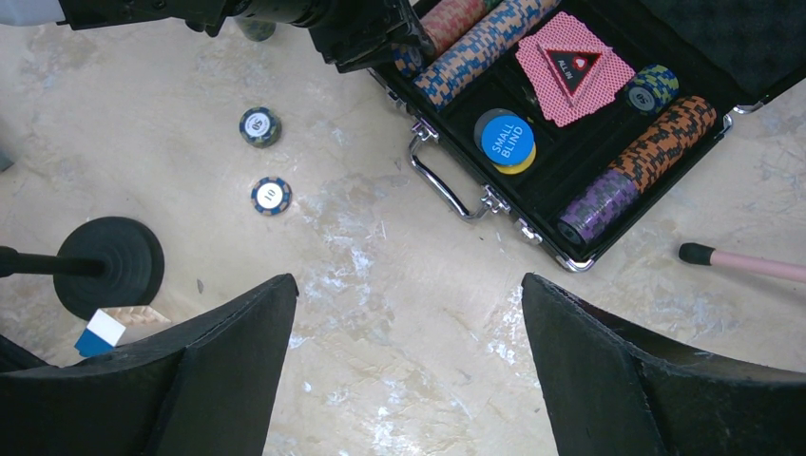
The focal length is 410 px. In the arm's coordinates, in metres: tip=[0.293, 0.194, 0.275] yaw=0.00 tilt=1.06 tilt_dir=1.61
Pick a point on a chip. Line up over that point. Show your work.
Chip: at (270, 190)
Spot straight below the gripper: (427, 327)
Gap right in the picture ≈ -0.159 m
Gap up in the picture ≈ 0.136 m
Picture right, in the arm's axes = (cos(yaw), sin(yaw)) = (cos(0.00), sin(0.00)) = (1.000, 0.000)
Picture up, in the arm's axes = (-sin(yaw), cos(yaw)) = (0.000, 1.000)
Move = gap right · picture right + gap up · picture up = -0.159 · (1.000, 0.000) + 0.136 · (0.000, 1.000) = (-0.159, 0.136) m
Target = tip + move = (0.293, 0.194) + (-0.159, 0.136) = (0.134, 0.330) m
Distance to move = √((-0.159)² + 0.136²) = 0.209 m
Lined up before moving (within 0.02 m)? 0.209 ≥ 0.02, so no
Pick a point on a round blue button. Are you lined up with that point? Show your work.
Round blue button: at (508, 137)
Spot straight below the gripper: (427, 327)
Gap right in the picture ≈ 0.080 m
Gap up in the picture ≈ 0.177 m
Picture right, in the arm's axes = (cos(yaw), sin(yaw)) = (cos(0.00), sin(0.00)) = (1.000, 0.000)
Picture up, in the arm's axes = (-sin(yaw), cos(yaw)) = (0.000, 1.000)
Move = gap right · picture right + gap up · picture up = 0.080 · (1.000, 0.000) + 0.177 · (0.000, 1.000) = (0.080, 0.177) m
Target = tip + move = (0.293, 0.194) + (0.080, 0.177) = (0.373, 0.371) m
Distance to move = √(0.080² + 0.177²) = 0.194 m
Lined up (within 0.02 m)? 0.194 ≥ 0.02, so no
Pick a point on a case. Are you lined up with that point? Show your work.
Case: at (729, 45)
Spot straight below the gripper: (427, 327)
Gap right in the picture ≈ 0.272 m
Gap up in the picture ≈ 0.241 m
Picture right, in the arm's axes = (cos(yaw), sin(yaw)) = (cos(0.00), sin(0.00)) = (1.000, 0.000)
Picture up, in the arm's axes = (-sin(yaw), cos(yaw)) = (0.000, 1.000)
Move = gap right · picture right + gap up · picture up = 0.272 · (1.000, 0.000) + 0.241 · (0.000, 1.000) = (0.272, 0.241) m
Target = tip + move = (0.293, 0.194) + (0.272, 0.241) = (0.565, 0.435) m
Distance to move = √(0.272² + 0.241²) = 0.363 m
Lined up (within 0.02 m)? 0.363 ≥ 0.02, so no
